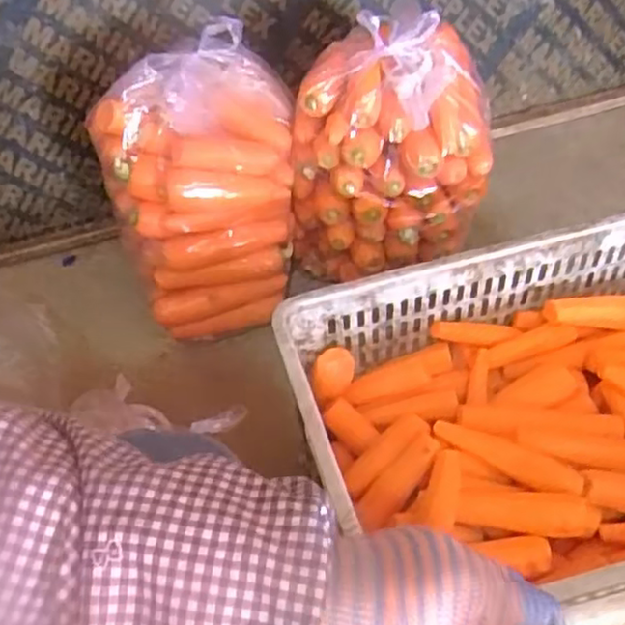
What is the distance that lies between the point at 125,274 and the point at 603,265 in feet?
2.201

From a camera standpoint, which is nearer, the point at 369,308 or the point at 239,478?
the point at 239,478

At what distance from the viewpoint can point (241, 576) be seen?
0.804 ft

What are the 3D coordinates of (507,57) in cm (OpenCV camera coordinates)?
(30.2, -39.2, 111.3)

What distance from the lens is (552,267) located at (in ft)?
2.356

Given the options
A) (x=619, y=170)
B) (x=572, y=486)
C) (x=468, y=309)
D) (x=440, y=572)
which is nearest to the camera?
(x=440, y=572)

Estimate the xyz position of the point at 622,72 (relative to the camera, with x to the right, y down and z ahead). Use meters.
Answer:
(0.506, -0.389, 1.173)

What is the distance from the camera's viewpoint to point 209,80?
815 mm

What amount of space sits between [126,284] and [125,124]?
306 mm

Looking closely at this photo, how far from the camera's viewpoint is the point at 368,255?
893mm

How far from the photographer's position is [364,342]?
73.2cm

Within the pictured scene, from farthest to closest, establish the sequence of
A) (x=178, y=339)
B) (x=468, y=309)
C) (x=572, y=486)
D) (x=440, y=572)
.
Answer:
(x=178, y=339) → (x=468, y=309) → (x=572, y=486) → (x=440, y=572)

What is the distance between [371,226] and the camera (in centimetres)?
85.2

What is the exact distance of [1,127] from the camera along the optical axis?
3.273ft

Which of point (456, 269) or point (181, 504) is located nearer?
point (181, 504)

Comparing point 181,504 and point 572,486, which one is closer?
point 181,504

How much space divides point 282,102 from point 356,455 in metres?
0.421

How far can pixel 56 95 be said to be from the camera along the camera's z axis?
101.0 cm

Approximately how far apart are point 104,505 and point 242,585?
0.202ft

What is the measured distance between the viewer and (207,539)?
0.824 feet

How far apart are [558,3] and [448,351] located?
0.648 m

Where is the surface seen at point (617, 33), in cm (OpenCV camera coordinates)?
(47.9, -43.6, 113.3)

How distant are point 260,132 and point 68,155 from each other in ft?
1.236
